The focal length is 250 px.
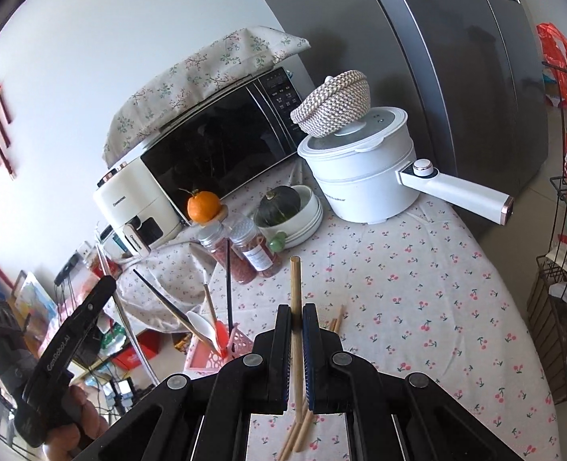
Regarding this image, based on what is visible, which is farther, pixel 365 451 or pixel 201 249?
pixel 201 249

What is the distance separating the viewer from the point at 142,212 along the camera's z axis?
67.9 cm

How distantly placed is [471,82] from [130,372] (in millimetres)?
1751

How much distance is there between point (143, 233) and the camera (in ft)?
2.286

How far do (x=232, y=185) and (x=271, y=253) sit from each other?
270 mm

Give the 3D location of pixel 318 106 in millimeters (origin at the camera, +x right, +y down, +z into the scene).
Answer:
(61, -226, 403)

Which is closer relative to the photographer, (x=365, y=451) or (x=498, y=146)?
(x=365, y=451)

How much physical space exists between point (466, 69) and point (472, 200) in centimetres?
36.3

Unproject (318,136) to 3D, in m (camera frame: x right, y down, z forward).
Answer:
(0.067, -0.187, 0.459)

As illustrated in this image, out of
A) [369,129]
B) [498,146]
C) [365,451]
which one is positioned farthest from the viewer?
[498,146]

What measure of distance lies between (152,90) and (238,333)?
58.6cm

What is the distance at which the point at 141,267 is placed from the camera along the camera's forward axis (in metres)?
0.720

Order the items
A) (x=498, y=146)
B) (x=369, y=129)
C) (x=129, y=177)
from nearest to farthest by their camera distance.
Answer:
(x=369, y=129) < (x=498, y=146) < (x=129, y=177)

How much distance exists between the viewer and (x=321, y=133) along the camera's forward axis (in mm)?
446

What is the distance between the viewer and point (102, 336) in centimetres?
81.7

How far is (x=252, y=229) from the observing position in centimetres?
46.8

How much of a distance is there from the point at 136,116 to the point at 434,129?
0.710 meters

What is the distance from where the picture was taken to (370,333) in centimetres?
31.6

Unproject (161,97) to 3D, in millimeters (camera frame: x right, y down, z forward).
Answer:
(-306, -336, 497)

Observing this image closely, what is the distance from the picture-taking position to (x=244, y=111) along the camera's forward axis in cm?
58.8

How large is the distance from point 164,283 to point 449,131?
892 mm

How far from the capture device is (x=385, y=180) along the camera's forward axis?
406 mm

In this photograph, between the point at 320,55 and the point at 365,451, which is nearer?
the point at 365,451
